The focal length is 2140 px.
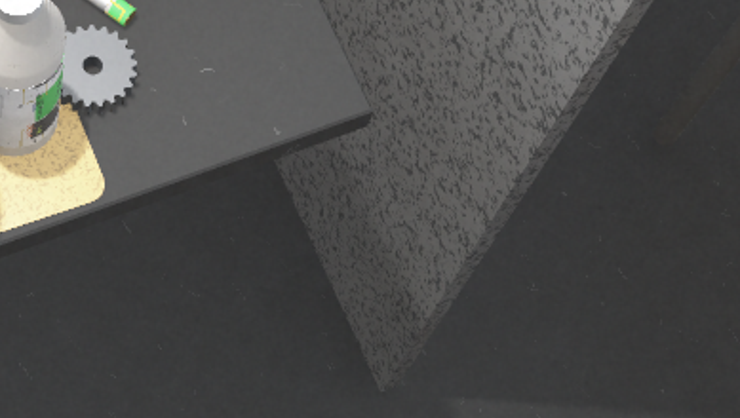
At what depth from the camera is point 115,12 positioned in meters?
1.408

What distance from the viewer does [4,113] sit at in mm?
1307

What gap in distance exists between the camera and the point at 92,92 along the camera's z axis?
4.531 feet

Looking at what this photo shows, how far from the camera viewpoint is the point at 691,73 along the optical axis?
248.3cm

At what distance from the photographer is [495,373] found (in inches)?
91.04
